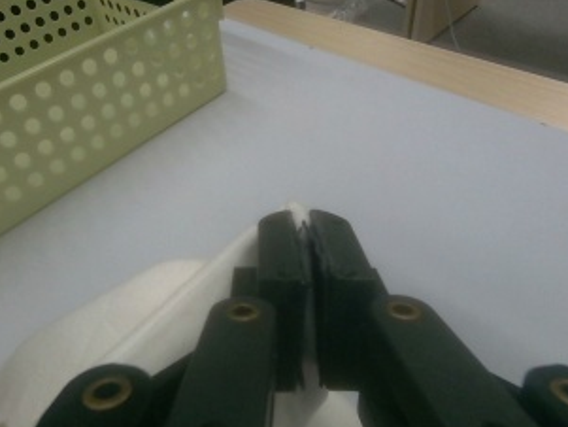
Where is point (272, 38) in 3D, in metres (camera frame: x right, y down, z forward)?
(-0.011, -0.169, 0.397)

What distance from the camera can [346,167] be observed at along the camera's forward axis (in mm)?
266

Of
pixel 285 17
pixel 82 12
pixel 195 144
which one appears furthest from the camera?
pixel 285 17

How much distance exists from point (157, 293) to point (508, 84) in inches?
12.88

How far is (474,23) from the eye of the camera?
1888 mm

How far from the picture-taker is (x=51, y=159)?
24.7cm

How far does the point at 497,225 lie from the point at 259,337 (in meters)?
0.20

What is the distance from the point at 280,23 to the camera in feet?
1.53

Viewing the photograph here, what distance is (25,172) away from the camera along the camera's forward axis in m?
0.24

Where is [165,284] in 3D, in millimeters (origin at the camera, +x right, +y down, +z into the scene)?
(-62, 37, 209)

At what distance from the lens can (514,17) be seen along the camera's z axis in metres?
1.89

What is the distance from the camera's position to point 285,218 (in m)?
0.09

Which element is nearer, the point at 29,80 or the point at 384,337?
the point at 384,337

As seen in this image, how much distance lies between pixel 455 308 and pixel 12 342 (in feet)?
0.71

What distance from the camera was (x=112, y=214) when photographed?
0.825ft

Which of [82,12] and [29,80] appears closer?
[29,80]

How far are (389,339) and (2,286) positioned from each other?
233mm

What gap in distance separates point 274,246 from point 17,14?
1.380ft

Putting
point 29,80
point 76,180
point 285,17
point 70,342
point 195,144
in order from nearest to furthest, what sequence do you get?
point 70,342, point 29,80, point 76,180, point 195,144, point 285,17

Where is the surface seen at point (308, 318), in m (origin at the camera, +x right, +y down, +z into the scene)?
(0.005, 0.020, 0.080)

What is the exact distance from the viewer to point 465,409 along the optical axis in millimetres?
50

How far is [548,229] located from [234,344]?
218 mm
